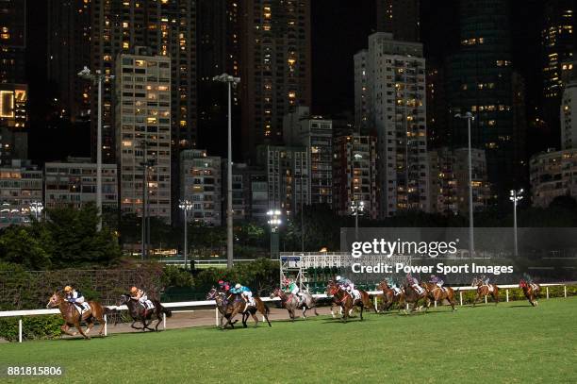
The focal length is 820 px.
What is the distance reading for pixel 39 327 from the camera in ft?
77.4

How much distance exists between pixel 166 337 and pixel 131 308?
8.74ft

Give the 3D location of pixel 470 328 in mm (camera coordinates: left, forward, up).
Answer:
(-4691, 21000, -3515)

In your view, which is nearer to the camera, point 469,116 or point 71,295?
point 71,295

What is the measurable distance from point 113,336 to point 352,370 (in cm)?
1174

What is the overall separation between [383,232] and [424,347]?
25.9 m

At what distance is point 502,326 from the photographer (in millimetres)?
21406

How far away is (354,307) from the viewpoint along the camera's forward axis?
27172 millimetres

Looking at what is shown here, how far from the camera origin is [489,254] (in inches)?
1848

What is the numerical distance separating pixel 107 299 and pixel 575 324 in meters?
15.7

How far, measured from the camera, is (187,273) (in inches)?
1469

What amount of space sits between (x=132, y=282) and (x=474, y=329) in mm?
13707

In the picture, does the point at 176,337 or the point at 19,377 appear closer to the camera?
the point at 19,377

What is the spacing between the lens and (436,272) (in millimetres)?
41281

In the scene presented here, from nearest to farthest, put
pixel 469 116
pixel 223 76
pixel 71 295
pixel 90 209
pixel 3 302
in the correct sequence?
pixel 71 295
pixel 3 302
pixel 90 209
pixel 223 76
pixel 469 116

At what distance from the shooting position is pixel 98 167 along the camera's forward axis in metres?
32.3

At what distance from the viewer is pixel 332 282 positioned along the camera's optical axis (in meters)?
28.9

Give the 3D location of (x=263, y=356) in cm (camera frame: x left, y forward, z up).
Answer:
(48, 1584, -318)

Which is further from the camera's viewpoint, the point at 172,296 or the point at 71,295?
the point at 172,296

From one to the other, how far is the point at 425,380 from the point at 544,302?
81.4 feet

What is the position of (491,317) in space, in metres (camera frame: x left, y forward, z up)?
(-6.35, 25.52, -3.92)

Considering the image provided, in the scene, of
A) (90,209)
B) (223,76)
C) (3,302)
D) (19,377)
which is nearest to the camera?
(19,377)

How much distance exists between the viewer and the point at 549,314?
26.0 meters
